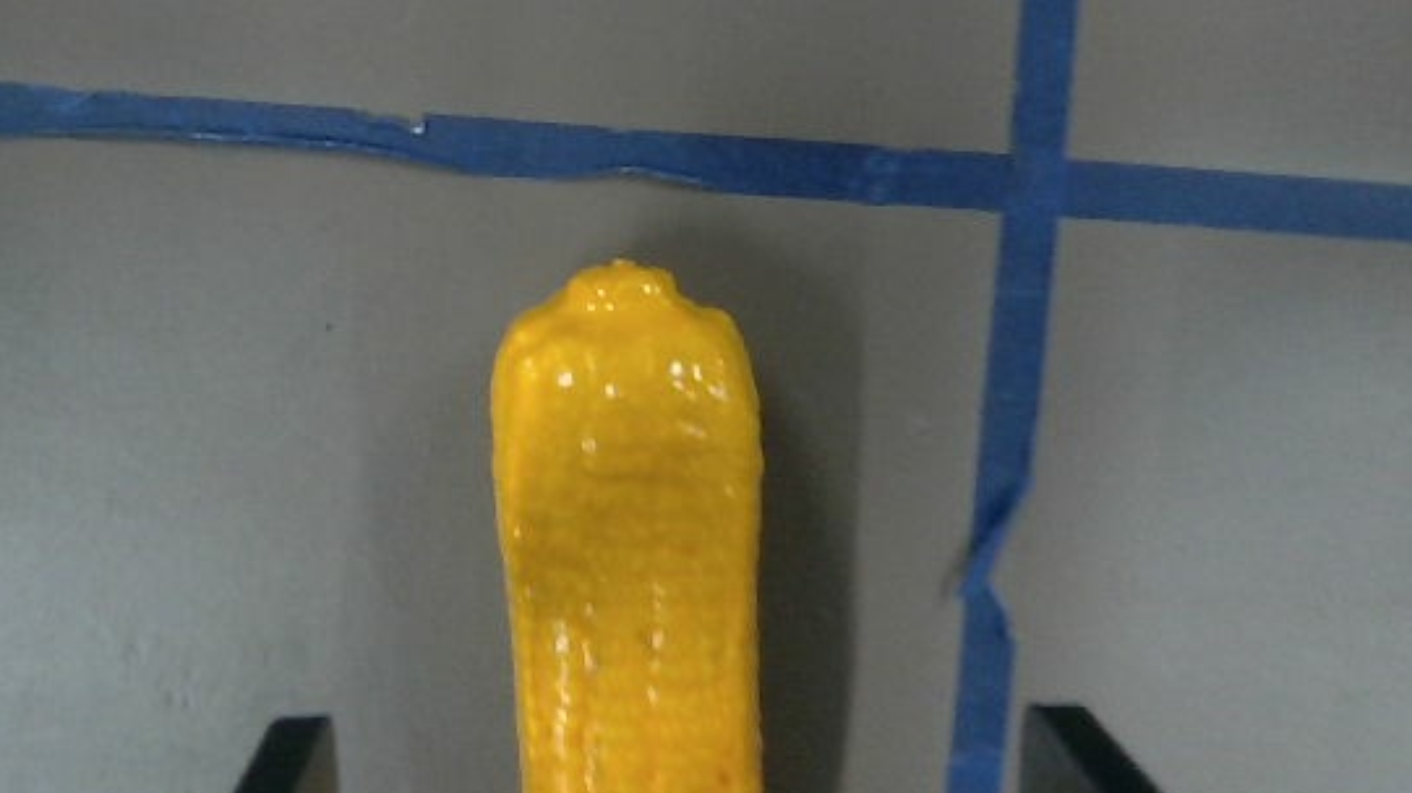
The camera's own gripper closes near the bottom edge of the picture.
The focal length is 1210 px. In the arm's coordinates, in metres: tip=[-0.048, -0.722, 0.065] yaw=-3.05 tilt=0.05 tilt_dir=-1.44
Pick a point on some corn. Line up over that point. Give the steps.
Corn: at (625, 389)
Spot straight below the gripper: (667, 712)
Gap right in the image ≈ -0.006 m
Gap up in the image ≈ 0.047 m
Image right, in the arm's axes = (cos(yaw), sin(yaw)) = (cos(-3.05), sin(-3.05)) = (-0.996, -0.091)
Image up, in the arm's axes = (-sin(yaw), cos(yaw)) = (0.091, -0.996)
Move = gap right × image right + gap up × image up = -0.006 × (-0.996, -0.091) + 0.047 × (0.091, -0.996) = (0.010, -0.046) m
Target = tip + move = (-0.048, -0.722) + (0.010, -0.046) = (-0.038, -0.768) m
Length of the move = √(0.010² + (-0.046)²) = 0.047 m
Lined up before the move (within 0.02 m)? 0.047 ≥ 0.02, so no
